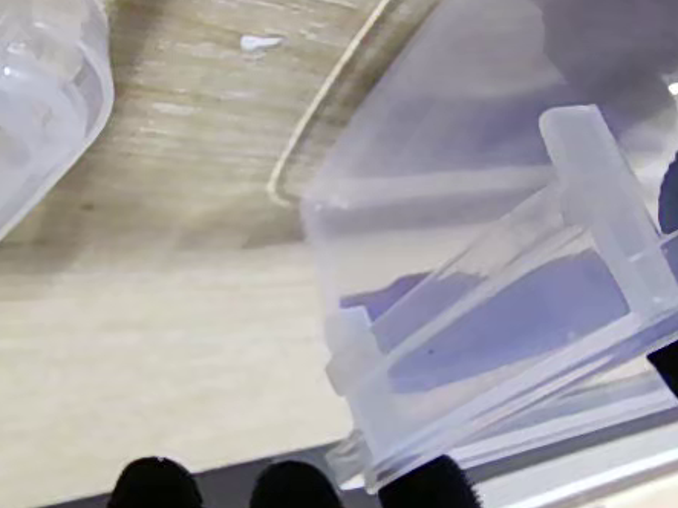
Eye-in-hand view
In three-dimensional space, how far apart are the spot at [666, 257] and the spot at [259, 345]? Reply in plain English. From the spot at [666, 257] to the spot at [259, 345] it is 23.3 cm.
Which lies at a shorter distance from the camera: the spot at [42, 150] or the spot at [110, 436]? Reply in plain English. Depth-wise, of the spot at [42, 150] and the spot at [110, 436], the nearer is the spot at [42, 150].
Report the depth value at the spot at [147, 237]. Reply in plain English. The spot at [147, 237] is at a depth of 19.5 cm.
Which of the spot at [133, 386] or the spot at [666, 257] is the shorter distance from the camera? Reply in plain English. Of the spot at [133, 386] and the spot at [666, 257], nearest the camera position is the spot at [666, 257].
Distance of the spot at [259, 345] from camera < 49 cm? yep
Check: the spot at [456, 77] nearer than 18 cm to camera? yep
